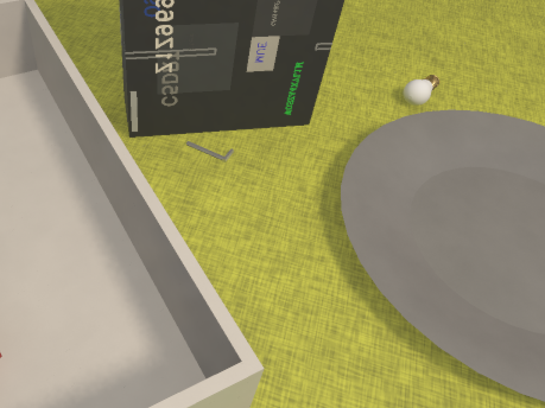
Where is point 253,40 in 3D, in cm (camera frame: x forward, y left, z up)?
(40.3, 1.6, 12.5)

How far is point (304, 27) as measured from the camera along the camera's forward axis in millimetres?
408

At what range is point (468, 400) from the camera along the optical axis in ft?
1.12

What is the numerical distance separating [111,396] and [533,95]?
498 millimetres

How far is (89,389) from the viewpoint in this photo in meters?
0.29

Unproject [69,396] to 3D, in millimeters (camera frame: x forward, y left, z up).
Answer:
(290, 116, -111)

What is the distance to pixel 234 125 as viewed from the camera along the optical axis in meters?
0.46

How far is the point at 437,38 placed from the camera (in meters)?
0.62

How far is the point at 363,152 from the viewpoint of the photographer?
0.45m

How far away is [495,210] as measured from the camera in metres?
0.45

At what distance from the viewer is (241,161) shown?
444 millimetres

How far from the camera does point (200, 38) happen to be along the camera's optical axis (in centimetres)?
38.8

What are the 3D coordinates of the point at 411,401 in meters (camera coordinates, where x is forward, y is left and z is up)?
(0.333, -0.080, -0.117)
